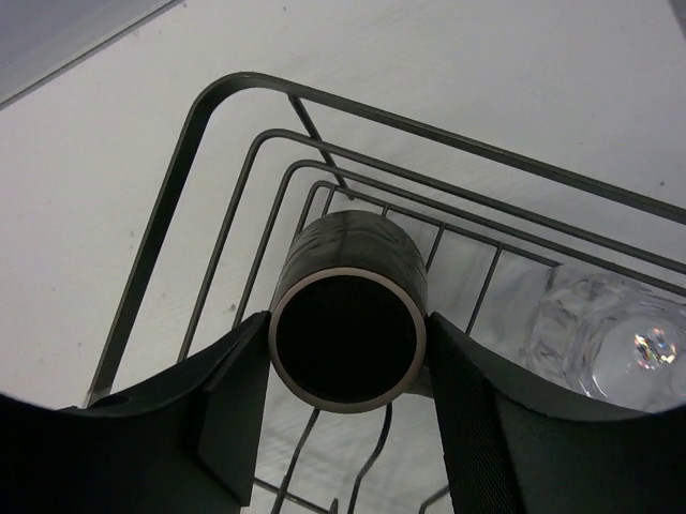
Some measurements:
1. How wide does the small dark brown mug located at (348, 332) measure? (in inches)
Approximately 1.8 in.
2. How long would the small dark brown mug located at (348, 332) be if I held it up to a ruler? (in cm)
Approximately 7.2 cm.
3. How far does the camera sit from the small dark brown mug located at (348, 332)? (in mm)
Approximately 135 mm.
